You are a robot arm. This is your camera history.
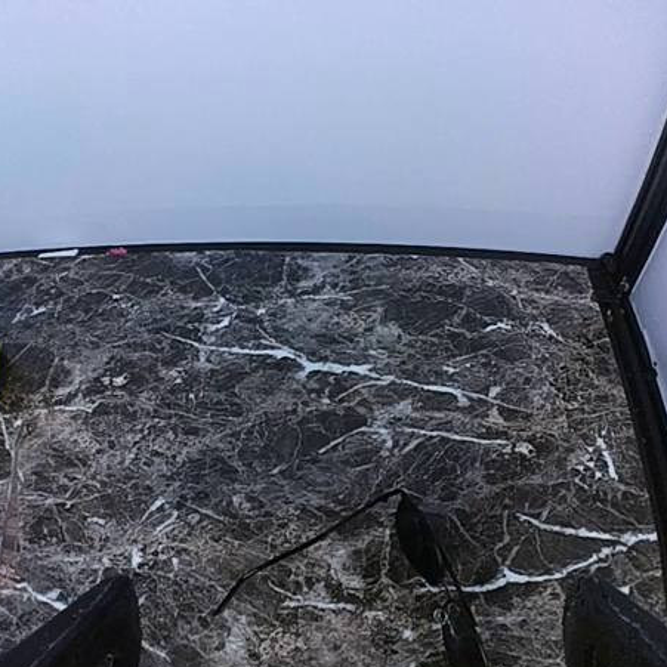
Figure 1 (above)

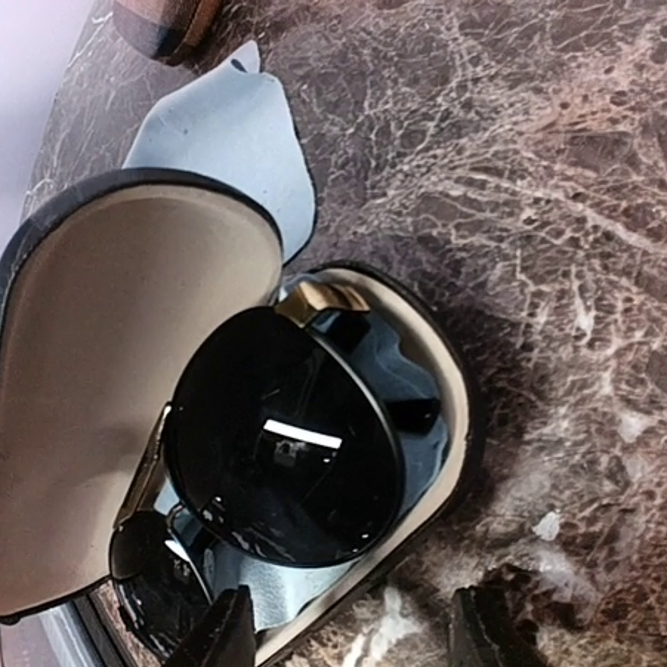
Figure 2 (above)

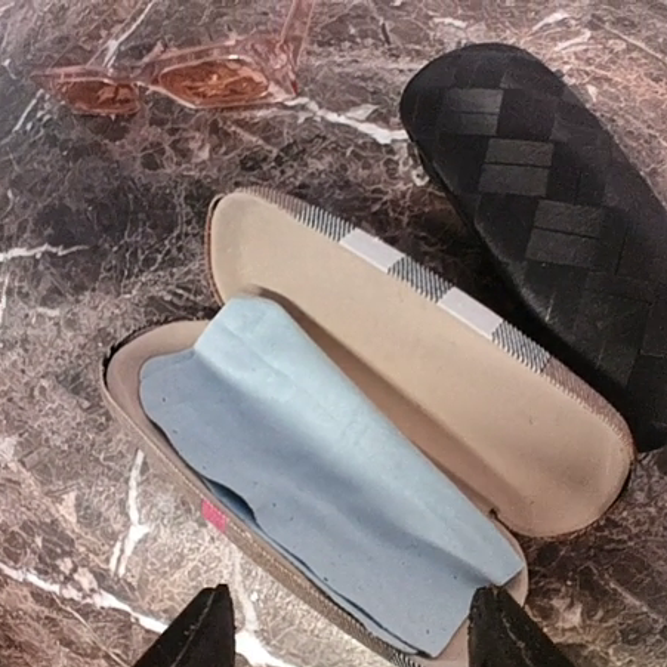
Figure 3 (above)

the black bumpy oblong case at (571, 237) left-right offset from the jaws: right 66 mm
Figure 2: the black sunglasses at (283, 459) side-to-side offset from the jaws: left 13 mm
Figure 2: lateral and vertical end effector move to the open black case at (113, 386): left 51 mm / up 38 mm
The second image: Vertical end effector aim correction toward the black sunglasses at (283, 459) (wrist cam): up
